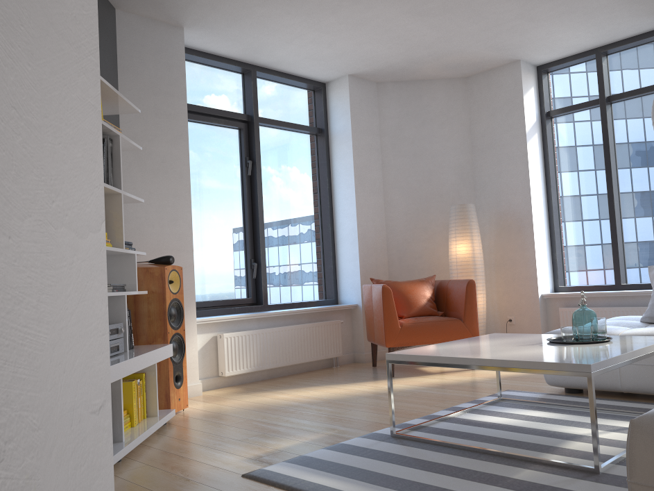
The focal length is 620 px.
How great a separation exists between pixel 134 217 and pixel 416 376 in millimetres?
2648

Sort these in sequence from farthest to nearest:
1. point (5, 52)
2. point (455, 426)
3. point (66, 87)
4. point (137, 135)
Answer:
point (137, 135) → point (455, 426) → point (66, 87) → point (5, 52)

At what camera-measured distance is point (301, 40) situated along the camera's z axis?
5489 millimetres

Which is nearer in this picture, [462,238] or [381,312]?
[381,312]

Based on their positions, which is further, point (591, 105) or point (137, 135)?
point (591, 105)

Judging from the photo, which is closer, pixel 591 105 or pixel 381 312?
pixel 381 312

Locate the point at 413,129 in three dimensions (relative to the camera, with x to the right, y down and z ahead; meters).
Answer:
(0.95, -1.27, 6.72)

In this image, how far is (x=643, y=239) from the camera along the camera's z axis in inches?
231

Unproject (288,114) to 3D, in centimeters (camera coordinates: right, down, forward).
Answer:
(-40, -137, 645)

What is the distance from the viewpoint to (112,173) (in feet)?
11.9

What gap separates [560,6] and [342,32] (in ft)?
5.98

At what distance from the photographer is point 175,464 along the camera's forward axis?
117 inches

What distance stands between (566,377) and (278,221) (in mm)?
3219

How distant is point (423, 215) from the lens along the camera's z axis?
262 inches

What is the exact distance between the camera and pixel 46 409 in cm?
31

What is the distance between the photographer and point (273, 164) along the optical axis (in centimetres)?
625

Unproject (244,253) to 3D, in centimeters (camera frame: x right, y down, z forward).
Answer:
(-79, 8, 591)

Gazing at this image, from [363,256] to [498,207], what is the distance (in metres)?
1.52

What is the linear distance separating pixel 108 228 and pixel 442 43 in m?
3.62

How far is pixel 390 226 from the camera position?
6.66 metres

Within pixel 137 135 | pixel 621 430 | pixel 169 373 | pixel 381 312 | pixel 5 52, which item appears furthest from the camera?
pixel 381 312

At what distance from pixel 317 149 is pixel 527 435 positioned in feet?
14.1

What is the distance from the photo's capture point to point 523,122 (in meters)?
6.26
